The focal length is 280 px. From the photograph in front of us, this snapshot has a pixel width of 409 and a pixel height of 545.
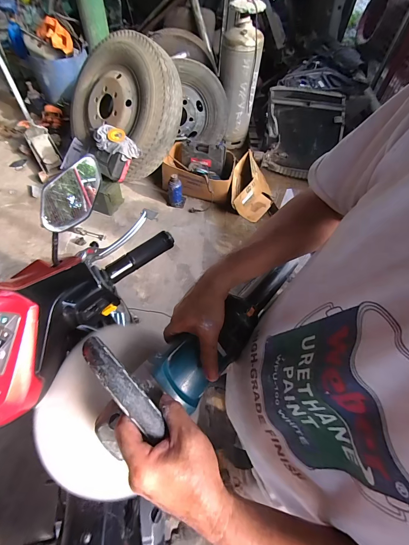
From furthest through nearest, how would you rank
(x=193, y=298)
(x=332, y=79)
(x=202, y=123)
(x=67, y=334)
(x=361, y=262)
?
(x=332, y=79), (x=202, y=123), (x=67, y=334), (x=193, y=298), (x=361, y=262)

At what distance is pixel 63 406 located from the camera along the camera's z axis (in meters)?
0.434

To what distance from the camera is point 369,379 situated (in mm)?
229

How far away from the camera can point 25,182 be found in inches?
75.39

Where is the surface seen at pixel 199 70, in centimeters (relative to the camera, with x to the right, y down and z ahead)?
(-4.0, -133.3, 167.9)

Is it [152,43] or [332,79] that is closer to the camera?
[152,43]

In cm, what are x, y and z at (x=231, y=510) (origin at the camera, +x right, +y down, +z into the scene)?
(2.3, 22.4, 29.8)

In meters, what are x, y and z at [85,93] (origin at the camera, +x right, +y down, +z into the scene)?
(-0.866, -1.309, 1.812)

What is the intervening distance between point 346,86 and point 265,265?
2.476m

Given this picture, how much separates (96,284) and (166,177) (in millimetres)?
1588

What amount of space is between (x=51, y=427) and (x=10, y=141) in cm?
260.5

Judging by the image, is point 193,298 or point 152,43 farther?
point 152,43

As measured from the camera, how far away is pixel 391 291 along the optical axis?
21.6 centimetres

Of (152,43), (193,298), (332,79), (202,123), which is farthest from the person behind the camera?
(332,79)

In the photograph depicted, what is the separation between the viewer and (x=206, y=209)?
1.871 m

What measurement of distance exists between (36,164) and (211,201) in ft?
4.606

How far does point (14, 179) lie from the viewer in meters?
1.933

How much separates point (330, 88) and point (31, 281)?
250.8 centimetres

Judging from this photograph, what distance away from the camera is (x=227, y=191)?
177.3 centimetres

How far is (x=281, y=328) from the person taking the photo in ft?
1.123

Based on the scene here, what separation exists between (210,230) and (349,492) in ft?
5.172

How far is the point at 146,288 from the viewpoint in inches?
60.70

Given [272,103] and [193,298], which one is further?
[272,103]
